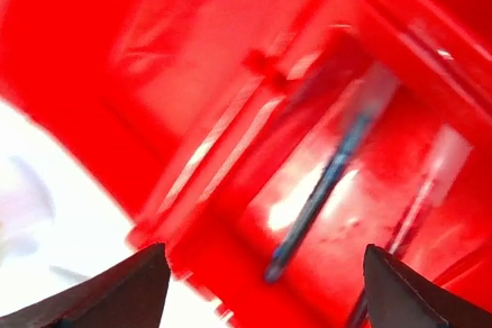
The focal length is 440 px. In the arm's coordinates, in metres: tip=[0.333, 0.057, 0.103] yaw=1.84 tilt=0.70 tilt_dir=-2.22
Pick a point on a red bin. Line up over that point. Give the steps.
Red bin: pixel (249, 57)
Where the gripper would land: (350, 186)
Offset right in the image: about -0.011 m
Offset up in the image: about 0.063 m
Image right, in the arm's axes = (cos(yaw), sin(yaw)) = (cos(1.84), sin(1.84)) = (-0.266, 0.964)
Image up, in the arm's axes = (-sin(yaw), cos(yaw)) = (-0.964, -0.266)
Move = offset right * image right + offset up * image up = -0.011 * (-0.266, 0.964) + 0.063 * (-0.964, -0.266) = (-0.058, -0.027) m
New position = tip + move = (0.333, 0.057) + (-0.058, -0.027) = (0.275, 0.030) m
Length of the move = sqrt((-0.058)^2 + (-0.027)^2) = 0.064 m
Lined up already (within 0.02 m)? 0.064 >= 0.02, so no
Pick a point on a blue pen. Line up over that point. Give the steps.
Blue pen: pixel (317, 198)
Where the gripper would land: (350, 186)
Offset right in the image: about -0.015 m
Offset up in the image: about -0.007 m
Image right, in the arm's axes = (cos(yaw), sin(yaw)) = (cos(1.84), sin(1.84)) = (-0.266, 0.964)
Image up, in the arm's axes = (-sin(yaw), cos(yaw)) = (-0.964, -0.266)
Move = offset right * image right + offset up * image up = -0.015 * (-0.266, 0.964) + (-0.007) * (-0.964, -0.266) = (0.011, -0.013) m
New position = tip + move = (0.333, 0.057) + (0.011, -0.013) = (0.344, 0.044) m
Length of the move = sqrt(0.011^2 + (-0.013)^2) = 0.017 m
Lined up already (within 0.02 m)? 0.017 < 0.02, so yes
